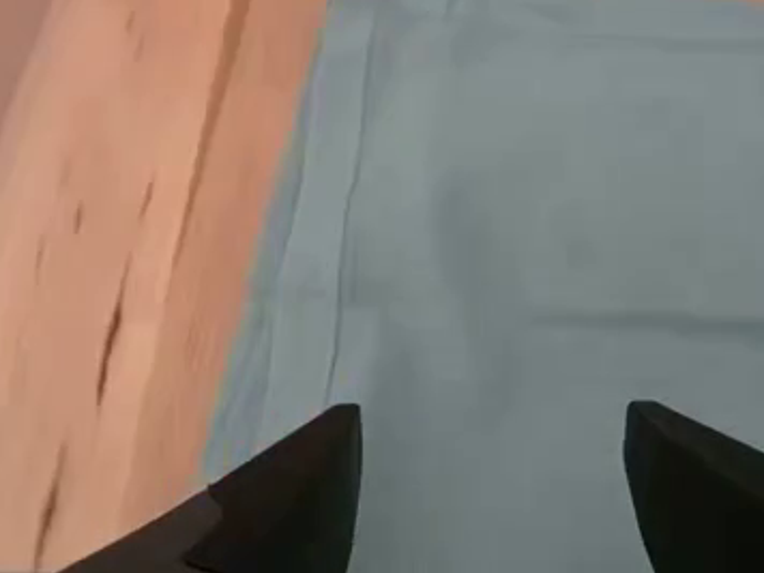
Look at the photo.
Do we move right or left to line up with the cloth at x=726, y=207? Right.
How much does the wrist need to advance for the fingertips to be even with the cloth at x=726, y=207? 8.7 centimetres.
